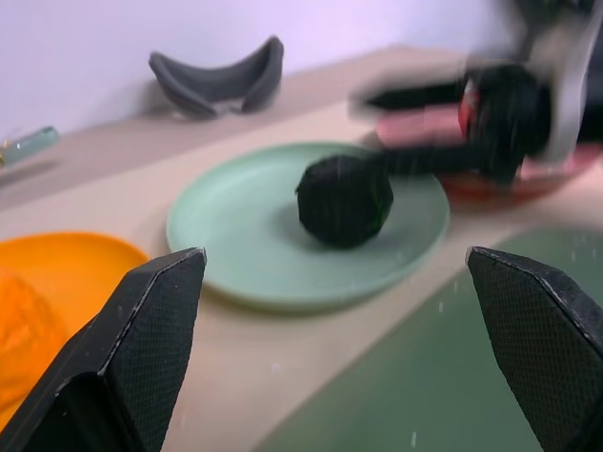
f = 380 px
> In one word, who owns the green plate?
Unknown
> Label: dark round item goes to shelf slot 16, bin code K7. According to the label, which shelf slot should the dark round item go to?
Shelf slot 16
> Which is closer: the point at x=225, y=197, the point at x=398, y=240?
point at x=398, y=240
> Estimate the camera's range to the mint plate @ x=245, y=256. Answer in centimeters. Number only.
25.2
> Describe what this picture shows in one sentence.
A dark, rounded object sits on a pale green plate on a light tabletop, with an orange dish to the left, a blurry black robotic gripper reaching in from the right, and dark gripper fingers at the bottom edges.
> what depth is the point at x=291, y=224 at
Answer in centimeters. Number only.
28.0
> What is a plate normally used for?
Holding or serving food
